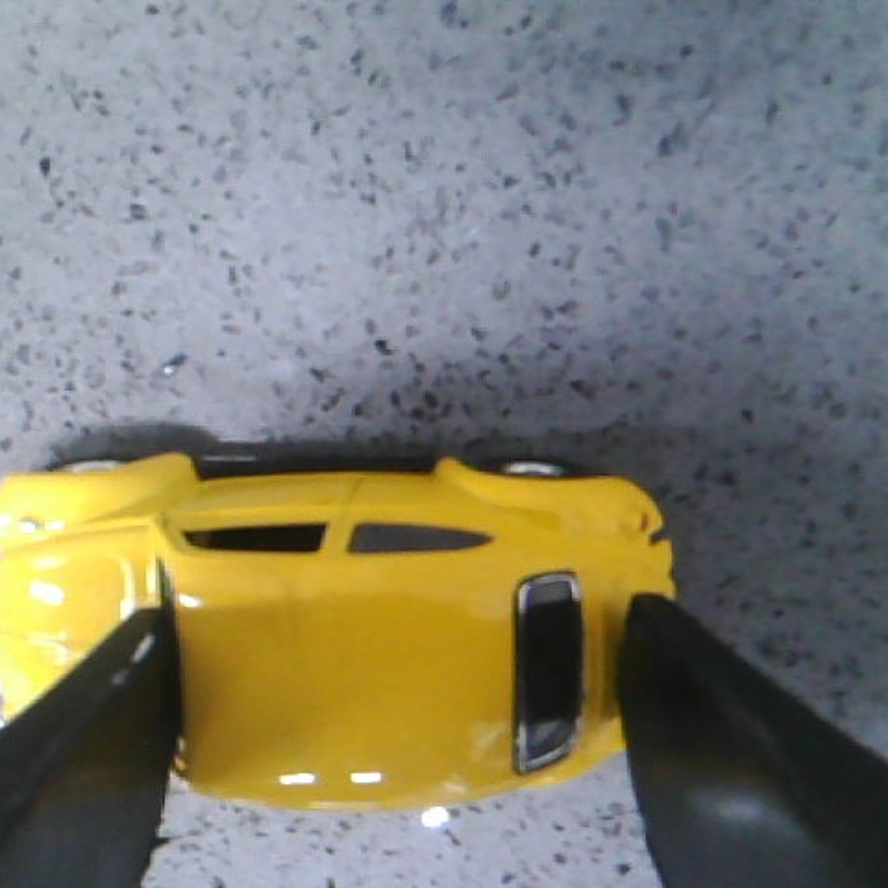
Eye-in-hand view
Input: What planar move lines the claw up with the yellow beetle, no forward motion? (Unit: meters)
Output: Left by 0.003 m, up by 0.008 m.
